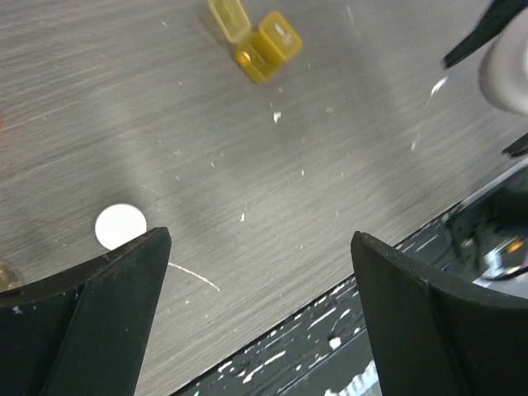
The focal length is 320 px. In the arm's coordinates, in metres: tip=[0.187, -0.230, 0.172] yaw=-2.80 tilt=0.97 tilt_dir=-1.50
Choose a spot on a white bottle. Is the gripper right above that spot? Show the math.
White bottle: pixel (505, 63)
Where the gripper would land: (196, 223)
Error right in the image ≈ 0.092 m
Error up in the image ≈ 0.077 m
Image right, in the arm's axes = (cos(yaw), sin(yaw)) = (cos(-2.80), sin(-2.80)) = (-0.942, -0.335)
Image up, in the arm's axes = (-sin(yaw), cos(yaw)) = (0.335, -0.942)
Move = error right * image right + error up * image up = 0.092 * (-0.942, -0.335) + 0.077 * (0.335, -0.942) = (-0.061, -0.103) m
Target = tip + move = (0.187, -0.230) + (-0.061, -0.103) = (0.126, -0.333) m
Length of the move = sqrt((-0.061)^2 + (-0.103)^2) = 0.120 m
Lined up (within 0.02 m)? 0.120 >= 0.02, so no
